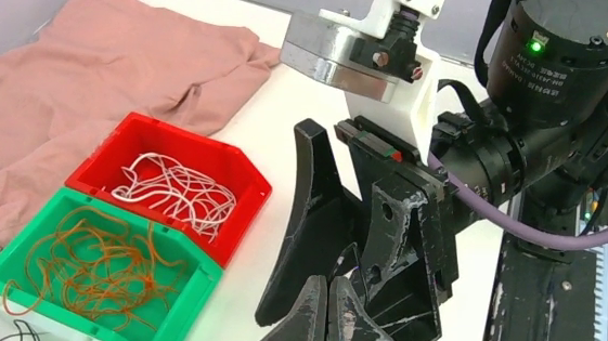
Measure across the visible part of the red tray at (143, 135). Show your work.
Actual size ≈ 18.1 cm
Edge pixels: (103, 142), (252, 219)
Apparent size = √((252 - 103)² + (219 - 142)²) = 168 px
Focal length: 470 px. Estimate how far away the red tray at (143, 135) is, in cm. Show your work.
Distance = focal length × actual size / apparent size = 470 × 18.1 / 168 = 50.6 cm
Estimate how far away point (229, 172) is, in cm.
54.8
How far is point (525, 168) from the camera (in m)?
0.246
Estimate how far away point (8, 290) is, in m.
0.407
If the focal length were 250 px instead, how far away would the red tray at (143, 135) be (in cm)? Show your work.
Distance = focal length × actual size / apparent size = 250 × 18.1 / 168 = 26.9 cm
